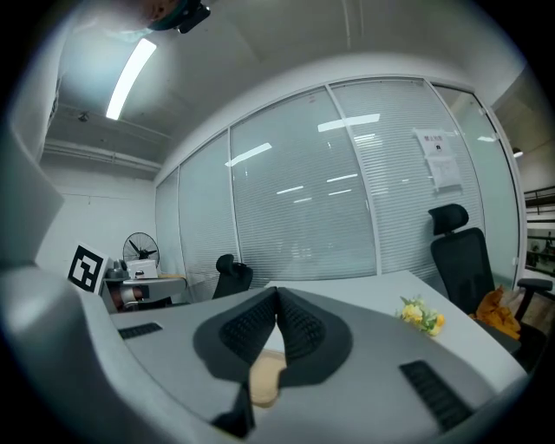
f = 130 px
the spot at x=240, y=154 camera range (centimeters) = 117
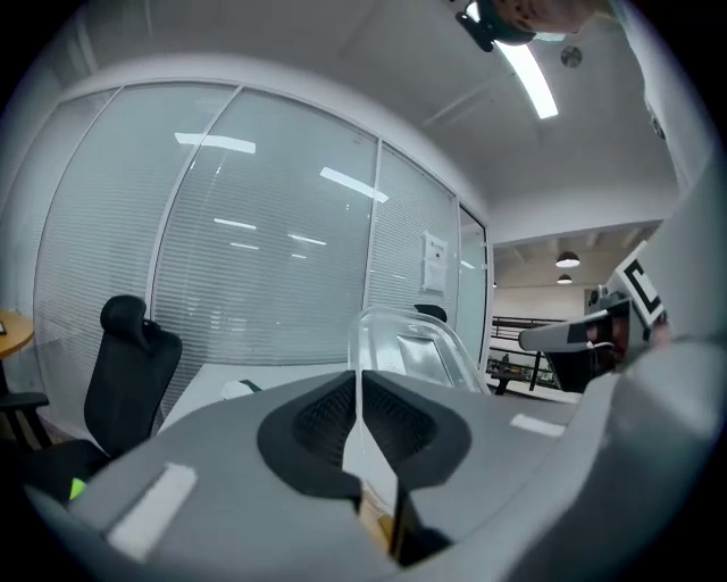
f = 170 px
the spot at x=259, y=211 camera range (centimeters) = 72
